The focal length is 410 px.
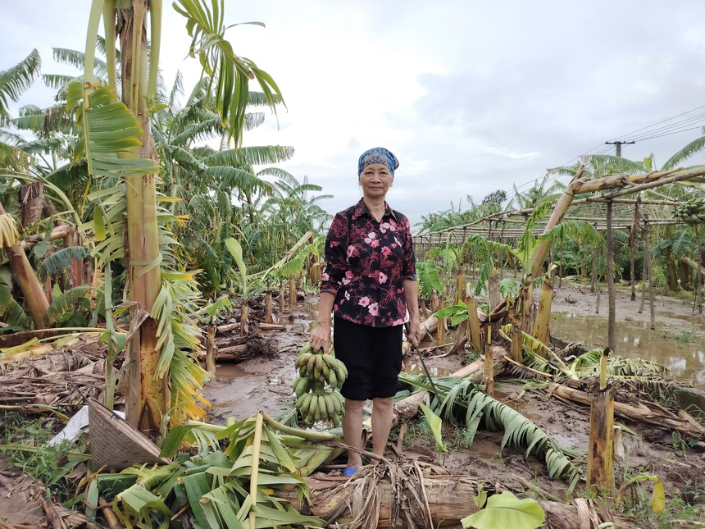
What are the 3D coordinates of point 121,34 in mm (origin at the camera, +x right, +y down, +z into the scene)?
(-1330, -1323, 2355)

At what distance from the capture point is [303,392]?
2379mm

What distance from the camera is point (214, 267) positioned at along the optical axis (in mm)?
8398

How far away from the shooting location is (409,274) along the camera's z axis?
105 inches

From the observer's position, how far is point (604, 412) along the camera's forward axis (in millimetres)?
2299

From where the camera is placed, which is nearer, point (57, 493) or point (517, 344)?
point (57, 493)

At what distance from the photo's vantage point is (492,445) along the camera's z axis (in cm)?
343

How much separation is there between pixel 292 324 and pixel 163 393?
6.42 m

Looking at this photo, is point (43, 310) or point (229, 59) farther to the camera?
point (43, 310)

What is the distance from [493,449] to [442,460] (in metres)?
0.63

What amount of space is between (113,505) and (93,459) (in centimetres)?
44

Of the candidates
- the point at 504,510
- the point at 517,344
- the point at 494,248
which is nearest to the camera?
the point at 504,510

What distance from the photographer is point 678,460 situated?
311cm

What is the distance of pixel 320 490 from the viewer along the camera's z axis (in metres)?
2.13

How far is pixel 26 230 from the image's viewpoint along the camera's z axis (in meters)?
5.96

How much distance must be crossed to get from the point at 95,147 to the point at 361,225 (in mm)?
1453

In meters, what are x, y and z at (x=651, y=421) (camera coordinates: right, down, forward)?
(2.58, 1.35, 3.53)

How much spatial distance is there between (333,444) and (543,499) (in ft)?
4.17

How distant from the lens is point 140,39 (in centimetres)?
231

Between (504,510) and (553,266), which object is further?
(553,266)

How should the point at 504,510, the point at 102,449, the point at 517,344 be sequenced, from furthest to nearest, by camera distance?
the point at 517,344, the point at 102,449, the point at 504,510

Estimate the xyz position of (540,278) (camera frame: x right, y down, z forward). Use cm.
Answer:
(254, 19, 552)

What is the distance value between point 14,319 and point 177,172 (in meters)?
4.87
